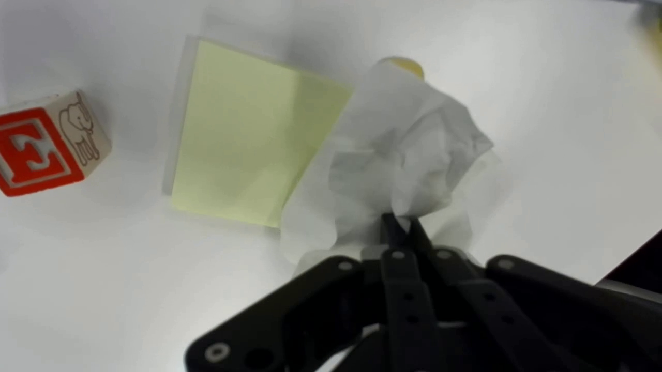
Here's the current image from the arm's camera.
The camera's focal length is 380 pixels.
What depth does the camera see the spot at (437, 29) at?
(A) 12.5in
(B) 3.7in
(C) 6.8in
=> (C)
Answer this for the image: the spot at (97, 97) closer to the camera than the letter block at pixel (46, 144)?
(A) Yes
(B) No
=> (B)
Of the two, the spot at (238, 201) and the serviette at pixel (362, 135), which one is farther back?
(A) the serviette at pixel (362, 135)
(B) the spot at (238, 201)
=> (B)
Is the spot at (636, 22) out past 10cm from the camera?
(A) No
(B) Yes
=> (B)
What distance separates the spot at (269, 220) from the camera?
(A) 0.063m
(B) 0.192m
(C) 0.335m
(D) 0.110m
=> (B)
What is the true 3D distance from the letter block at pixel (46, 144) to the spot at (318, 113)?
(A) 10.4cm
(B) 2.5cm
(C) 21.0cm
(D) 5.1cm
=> (A)
